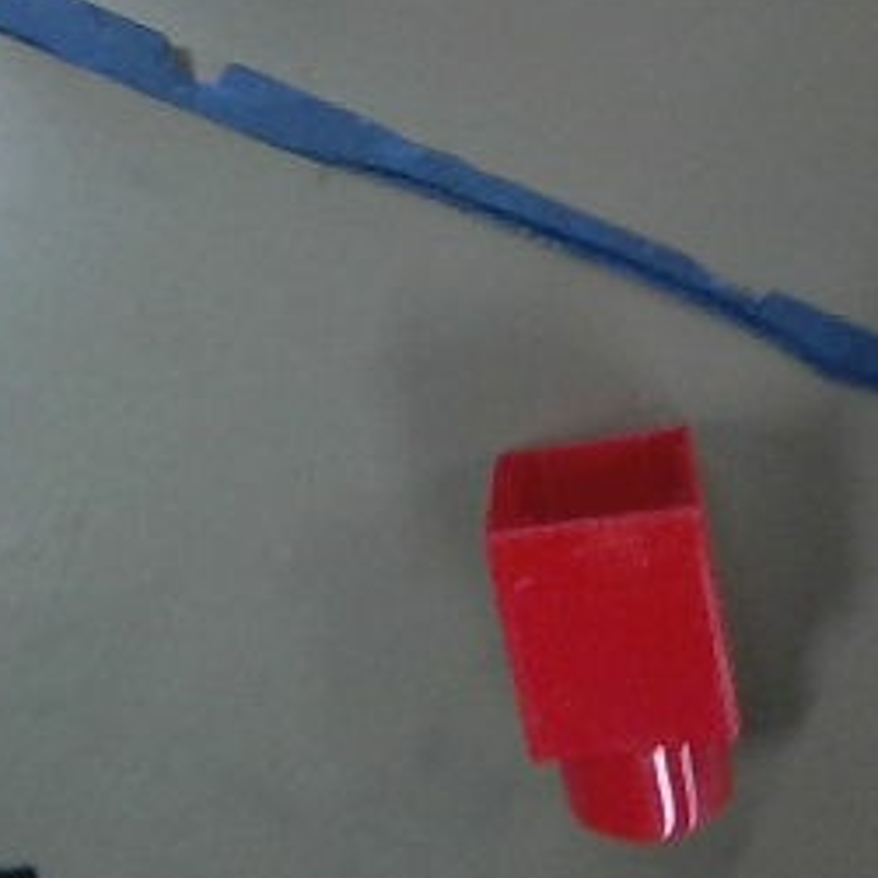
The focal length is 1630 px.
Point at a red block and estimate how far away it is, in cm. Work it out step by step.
Location: (599, 557)
Endpoints: (581, 446), (651, 842)
Span in pixels = sqrt((651 - 581)^2 + (842 - 446)^2) = 402 px
Real span: about 6.0 cm
Depth = focal length * real span / span in pixels = 1630 * 6.0 / 402 = 24.3 cm
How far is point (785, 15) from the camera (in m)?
0.234
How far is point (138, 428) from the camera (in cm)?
26.3
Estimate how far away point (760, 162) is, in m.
0.240
